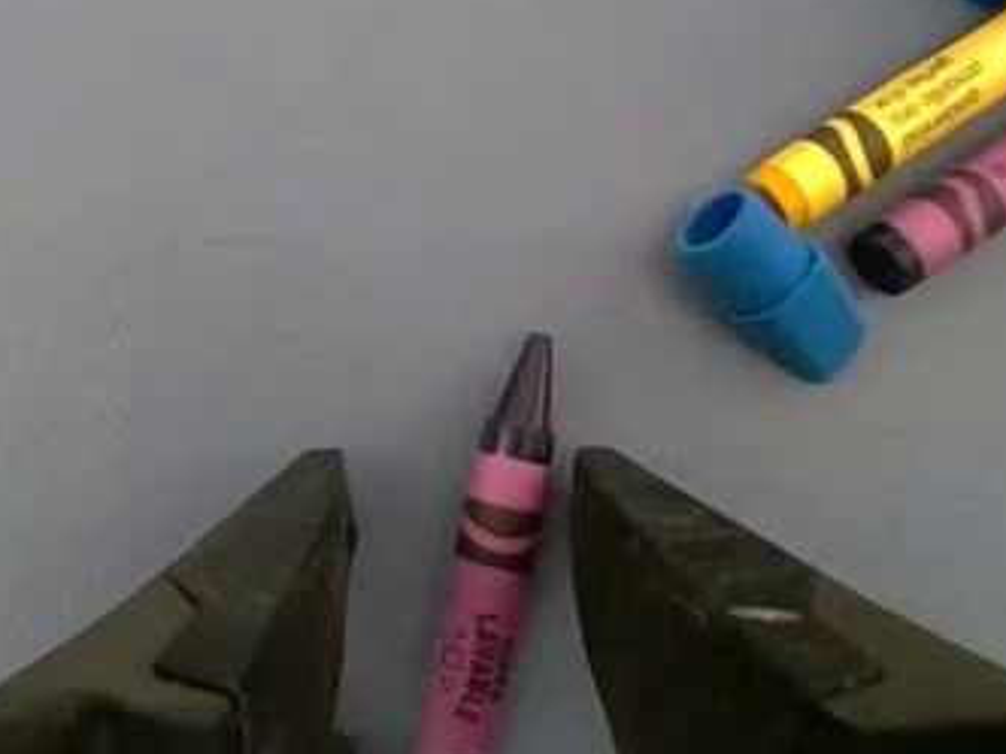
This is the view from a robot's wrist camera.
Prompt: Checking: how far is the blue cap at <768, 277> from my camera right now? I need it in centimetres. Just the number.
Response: 10.3

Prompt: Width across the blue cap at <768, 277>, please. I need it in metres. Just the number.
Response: 0.012

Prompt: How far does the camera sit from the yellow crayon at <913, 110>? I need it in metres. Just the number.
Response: 0.107

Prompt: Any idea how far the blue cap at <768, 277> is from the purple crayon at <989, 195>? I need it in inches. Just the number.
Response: 1.1

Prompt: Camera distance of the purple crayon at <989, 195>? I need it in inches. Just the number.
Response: 4.2

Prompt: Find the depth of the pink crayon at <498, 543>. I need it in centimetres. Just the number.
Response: 10.2

